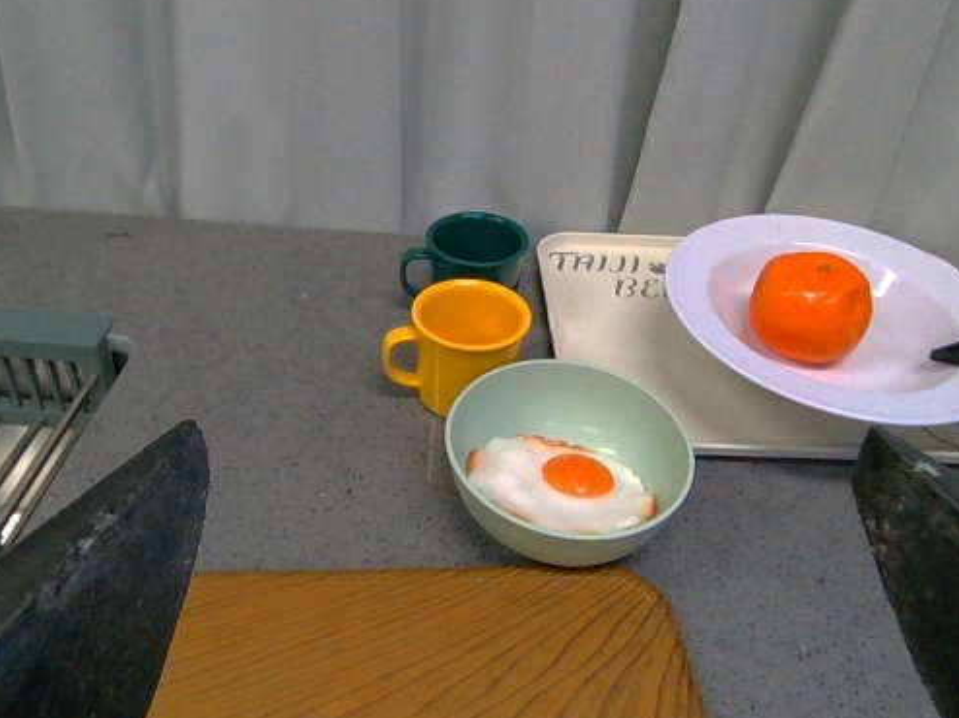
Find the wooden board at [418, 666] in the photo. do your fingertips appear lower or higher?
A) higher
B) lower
A) higher

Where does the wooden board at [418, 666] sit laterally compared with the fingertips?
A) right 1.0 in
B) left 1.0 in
B) left 1.0 in

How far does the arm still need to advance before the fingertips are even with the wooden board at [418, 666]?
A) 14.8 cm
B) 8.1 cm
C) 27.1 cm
A) 14.8 cm

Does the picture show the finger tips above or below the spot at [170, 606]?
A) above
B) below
A) above

